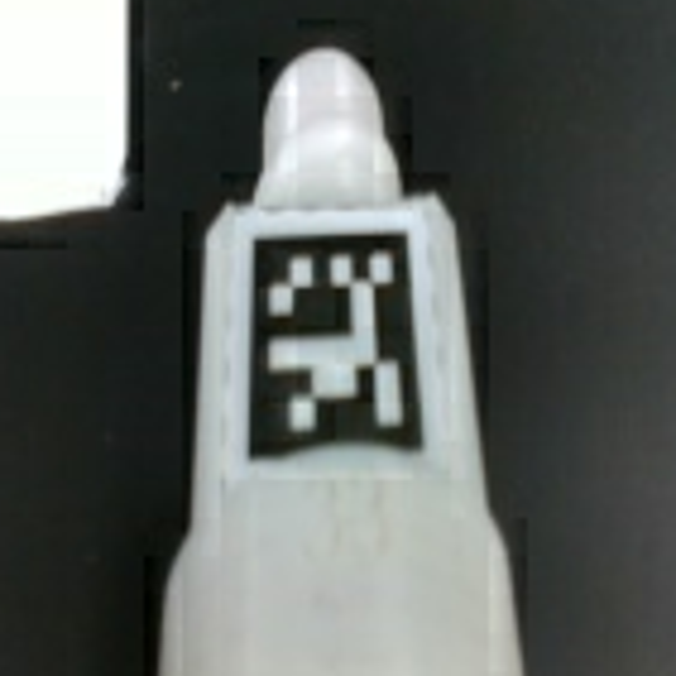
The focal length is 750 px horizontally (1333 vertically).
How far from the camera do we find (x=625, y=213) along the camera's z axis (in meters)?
0.140

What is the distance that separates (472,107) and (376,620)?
89 mm

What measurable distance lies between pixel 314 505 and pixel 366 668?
1.1 centimetres

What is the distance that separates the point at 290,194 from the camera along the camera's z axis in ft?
0.357

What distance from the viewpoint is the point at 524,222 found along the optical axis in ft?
0.455

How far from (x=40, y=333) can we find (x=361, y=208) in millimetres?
62

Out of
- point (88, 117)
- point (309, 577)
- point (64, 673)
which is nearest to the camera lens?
point (309, 577)

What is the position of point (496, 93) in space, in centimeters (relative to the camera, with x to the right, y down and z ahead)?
(3.1, -2.7, 14.8)

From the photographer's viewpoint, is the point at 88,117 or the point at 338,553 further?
the point at 88,117

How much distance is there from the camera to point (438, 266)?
0.310ft

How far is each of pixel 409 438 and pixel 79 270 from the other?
7.4cm

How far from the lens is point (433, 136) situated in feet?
0.472

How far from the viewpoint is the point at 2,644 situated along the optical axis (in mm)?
112

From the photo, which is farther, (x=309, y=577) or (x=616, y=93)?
(x=616, y=93)

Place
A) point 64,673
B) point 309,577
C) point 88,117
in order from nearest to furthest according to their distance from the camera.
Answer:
point 309,577 < point 64,673 < point 88,117

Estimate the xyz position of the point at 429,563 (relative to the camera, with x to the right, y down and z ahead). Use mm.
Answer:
(9, 13, 74)

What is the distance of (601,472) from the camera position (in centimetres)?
12.4

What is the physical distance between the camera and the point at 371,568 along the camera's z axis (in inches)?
2.86

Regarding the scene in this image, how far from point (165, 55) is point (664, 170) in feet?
0.313

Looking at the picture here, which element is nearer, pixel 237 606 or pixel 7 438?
pixel 237 606

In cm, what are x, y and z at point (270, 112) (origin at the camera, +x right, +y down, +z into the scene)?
(-1.1, -2.0, 12.3)

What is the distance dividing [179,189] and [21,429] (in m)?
0.036

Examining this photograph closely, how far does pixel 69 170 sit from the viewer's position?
13.8 cm
